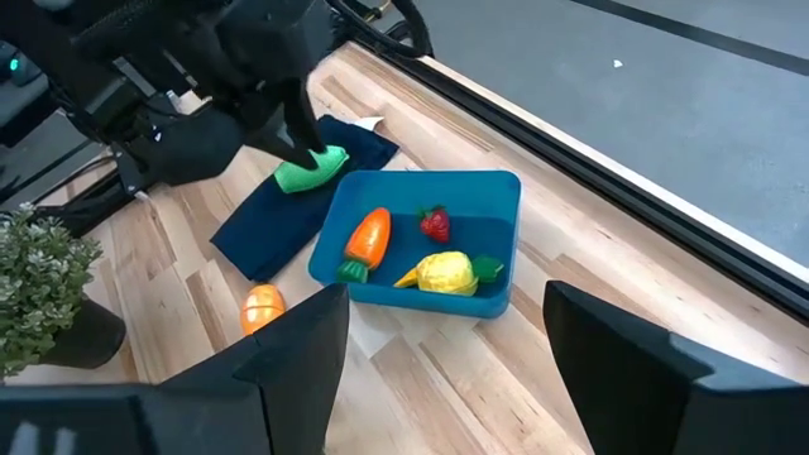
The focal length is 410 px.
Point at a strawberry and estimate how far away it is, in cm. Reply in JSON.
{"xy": [434, 225], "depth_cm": 41.4}
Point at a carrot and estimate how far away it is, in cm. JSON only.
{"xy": [367, 247], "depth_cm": 41.5}
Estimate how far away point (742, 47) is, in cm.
152.3
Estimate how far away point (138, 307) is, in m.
0.51
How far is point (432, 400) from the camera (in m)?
0.35
